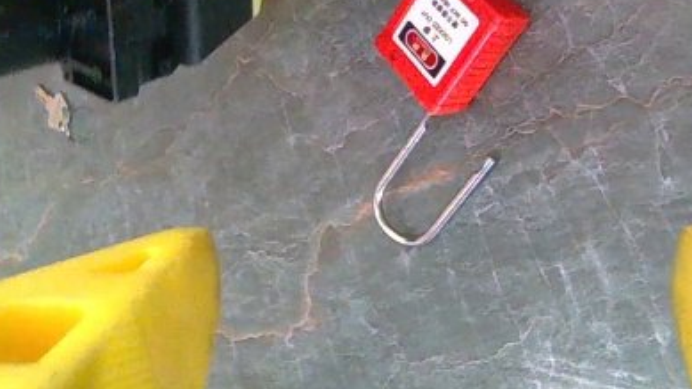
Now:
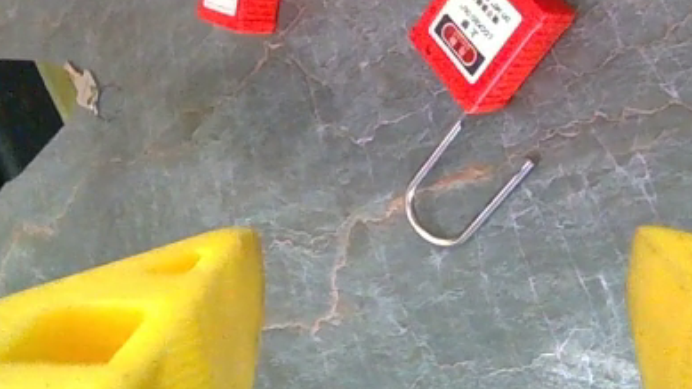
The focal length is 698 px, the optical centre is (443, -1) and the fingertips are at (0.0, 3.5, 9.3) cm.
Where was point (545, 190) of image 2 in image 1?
[505, 186]
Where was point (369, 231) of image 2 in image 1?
[340, 236]
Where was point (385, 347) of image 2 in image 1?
[357, 348]
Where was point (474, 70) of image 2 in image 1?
[435, 73]
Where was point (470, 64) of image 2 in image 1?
[432, 68]
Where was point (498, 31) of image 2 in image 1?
[458, 35]
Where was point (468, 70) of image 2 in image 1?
[430, 73]
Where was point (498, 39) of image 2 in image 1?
[458, 43]
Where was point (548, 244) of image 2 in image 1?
[510, 237]
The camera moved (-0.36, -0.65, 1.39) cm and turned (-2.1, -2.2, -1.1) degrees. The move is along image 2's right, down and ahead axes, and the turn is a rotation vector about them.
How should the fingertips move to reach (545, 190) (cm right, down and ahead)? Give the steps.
Same point in image 1: (505, 186)
Lens distortion: small
Without the rotation = (505, 186) rotated by (2.1, 2.2, 1.1) degrees = (528, 161)
Disparity in y = 161 - 190 = -29 px
Pixels from centre = 161 - (-1) = 162 px
Depth = (focal length · move down - pixels from centre · move ahead) / disparity = (698 · (-0.65) - 162 · 1.39) / (-29) = (-453.7 - 225.18) / (-29) = -678.88 / (-29) = 23.4 cm
Right of the camera = (x - centre x) · depth / focal length = (545 - 443) · 23.4 / 698 = 3.4 cm
Down from the camera = (y - centre y) · depth / focal length = (190 - (-1)) · 23.4 / 698 = 6.4 cm
From the fingertips = (right, down, depth) - fingertips = (3.4, 6.4, 23.4) - (0.0, 3.5, 9.3) = (3.4, 2.9, 14.1) cm
Between the fingers? no
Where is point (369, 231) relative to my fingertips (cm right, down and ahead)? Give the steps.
Same point in image 1: (340, 236)
Lens distortion: small
Without the rotation = (340, 236) rotated by (2.1, 2.2, 1.1) degrees = (364, 205)
Disparity in y = 205 - 231 = -26 px
Pixels from centre = 205 - (-1) = 206 px
Depth = (focal length · move down - pixels from centre · move ahead) / disparity = (698 · (-0.65) - 206 · 1.39) / (-26) = (-453.7 - 286.34) / (-26) = -740.04 / (-26) = 28.5 cm
Right of the camera = (x - centre x) · depth / focal length = (369 - 443) · 28.5 / 698 = -3.0 cm
Down from the camera = (y - centre y) · depth / focal length = (231 - (-1)) · 28.5 / 698 = 9.5 cm
From the fingertips = (right, down, depth) - fingertips = (-3.0, 9.5, 28.5) - (0.0, 3.5, 9.3) = (-3.0, 6.0, 19.2) cm
Between the fingers? no
